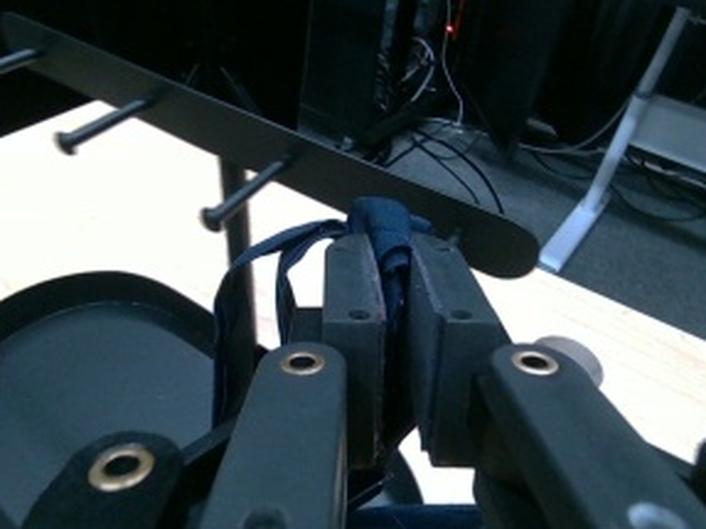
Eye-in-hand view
[request] The dark blue fabric strap at (382, 222) is how far from the camera? Use a full sentence.
[reply] The picture puts the dark blue fabric strap at (382, 222) at a depth of 120 mm.
[request] camera to the point at (675, 114) distance pls
Use a full sentence.
[reply] The estimated depth of the point at (675, 114) from the camera is 1354 mm.
[request] Depth to the point at (313, 207), please. Use a full sentence.
[reply] In this image, the depth of the point at (313, 207) is roughly 475 mm.
[request] Point to the crossbar.
[reply] (230, 119)
